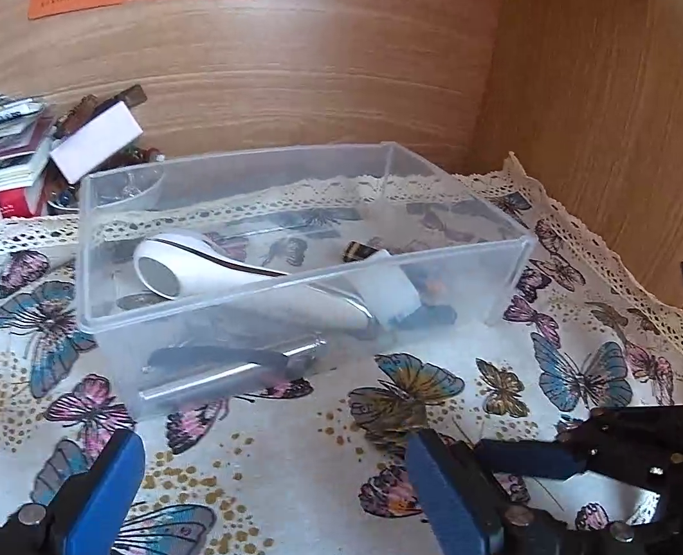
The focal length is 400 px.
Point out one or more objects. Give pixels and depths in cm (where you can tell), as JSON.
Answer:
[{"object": "clear plastic bin", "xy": [121, 326]}, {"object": "metal tube", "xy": [224, 378], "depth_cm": 18.0}, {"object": "butterfly cloth", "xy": [274, 493], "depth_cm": 15.4}]

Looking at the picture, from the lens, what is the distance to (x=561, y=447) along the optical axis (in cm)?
15.2

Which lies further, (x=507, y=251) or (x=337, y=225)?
(x=337, y=225)

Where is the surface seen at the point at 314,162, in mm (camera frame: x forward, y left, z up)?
(325, 20, 98)

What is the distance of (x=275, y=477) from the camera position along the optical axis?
160 millimetres

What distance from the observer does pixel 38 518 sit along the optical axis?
5.2 centimetres

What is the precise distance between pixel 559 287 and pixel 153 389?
35.0 cm

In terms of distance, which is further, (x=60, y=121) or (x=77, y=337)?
(x=60, y=121)

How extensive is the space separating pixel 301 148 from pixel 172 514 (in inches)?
10.39

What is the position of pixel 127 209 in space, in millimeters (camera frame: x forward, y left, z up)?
(266, 159, 56)

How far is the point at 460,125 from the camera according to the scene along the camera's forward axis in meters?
0.503

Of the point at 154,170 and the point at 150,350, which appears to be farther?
the point at 154,170

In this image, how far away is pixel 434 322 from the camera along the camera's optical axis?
0.243 metres

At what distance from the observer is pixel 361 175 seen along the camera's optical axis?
0.367 m

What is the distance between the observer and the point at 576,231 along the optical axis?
39.4cm

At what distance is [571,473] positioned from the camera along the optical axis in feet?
0.481

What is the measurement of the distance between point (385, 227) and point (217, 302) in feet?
0.812

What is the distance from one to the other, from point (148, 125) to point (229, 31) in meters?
0.122
